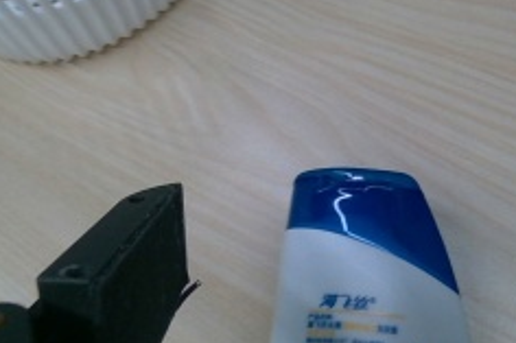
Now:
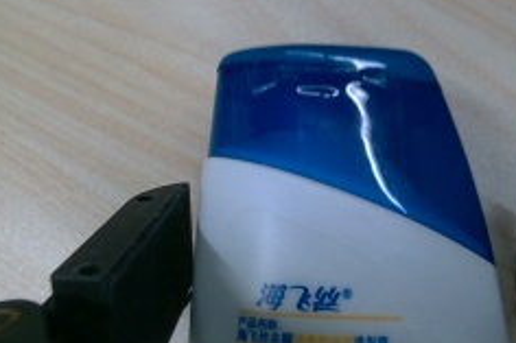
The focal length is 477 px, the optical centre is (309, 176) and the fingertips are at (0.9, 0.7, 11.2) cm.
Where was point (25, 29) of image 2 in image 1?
[157, 160]
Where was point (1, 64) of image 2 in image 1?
[139, 181]
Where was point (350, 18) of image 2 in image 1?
[368, 160]
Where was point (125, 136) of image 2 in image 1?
[219, 228]
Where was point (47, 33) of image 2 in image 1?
[171, 163]
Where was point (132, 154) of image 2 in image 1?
[223, 240]
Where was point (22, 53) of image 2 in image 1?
[154, 175]
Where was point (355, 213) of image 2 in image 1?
[375, 256]
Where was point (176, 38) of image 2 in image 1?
[254, 169]
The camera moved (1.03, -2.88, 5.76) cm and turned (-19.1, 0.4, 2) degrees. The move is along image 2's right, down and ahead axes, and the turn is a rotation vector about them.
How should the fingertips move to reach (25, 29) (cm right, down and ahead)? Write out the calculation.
Match in image 1: (157, 160)
Lens distortion: small
With the camera's turn undone = (157, 160) rotated by (19.1, -0.4, -2) degrees = (139, -2)
Shift in x = 139 − 25 = 114 px
Pixels from centre = 139 − 309 = -170 px
Depth = (focal length × move right − pixels from centre × move ahead) / shift = (477 × 1.03 − (-170) × 5.76) / 114 = (491.31 − (-979.2)) / 114 = 1470.51 / 114 = 12.9 cm
Right of the camera = (x − centre x) × depth / focal length = (25 − 309) × 12.9 / 477 = -7.7 cm
Down from the camera = (y − centre y) × depth / focal length = (29 − 176) × 12.9 / 477 = -4.0 cm
Offset = (right, down, depth) − fingertips = (-7.7, -4.0, 12.9) − (0.9, 0.7, 11.2) = (-8.6, -4.7, 1.7) cm
Would closing now pinch that exact spot? no
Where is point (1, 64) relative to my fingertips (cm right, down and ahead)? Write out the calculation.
Match in image 1: (139, 181)
Lens distortion: small
With the camera's turn undone = (139, 181) rotated by (19.1, -0.4, -2) degrees = (124, 23)
Shift in x = 124 − 1 = 123 px
Pixels from centre = 124 − 309 = -185 px
Depth = (focal length × move right − pixels from centre × move ahead) / shift = (477 × 1.03 − (-185) × 5.76) / 123 = (491.31 − (-1065.6)) / 123 = 1556.91 / 123 = 12.7 cm
Right of the camera = (x − centre x) × depth / focal length = (1 − 309) × 12.7 / 477 = -8.2 cm
Down from the camera = (y − centre y) × depth / focal length = (64 − 176) × 12.7 / 477 = -3.0 cm
Offset = (right, down, depth) − fingertips = (-8.2, -3.0, 12.7) − (0.9, 0.7, 11.2) = (-9.1, -3.7, 1.5) cm
Would closing now pinch that exact spot? no
